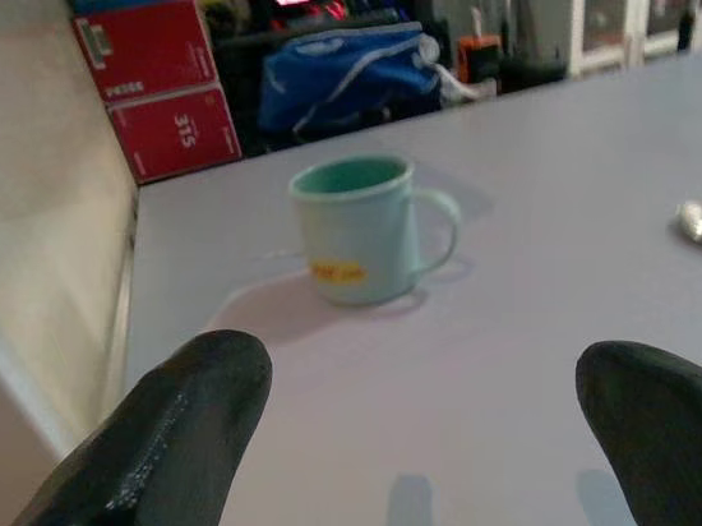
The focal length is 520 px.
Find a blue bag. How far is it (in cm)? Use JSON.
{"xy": [326, 77], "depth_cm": 80.6}
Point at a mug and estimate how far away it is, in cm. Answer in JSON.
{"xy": [355, 201], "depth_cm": 29.9}
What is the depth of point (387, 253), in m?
0.322
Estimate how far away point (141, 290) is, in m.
0.415
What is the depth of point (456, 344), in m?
0.295
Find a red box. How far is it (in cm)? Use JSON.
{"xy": [121, 56], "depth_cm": 66.1}
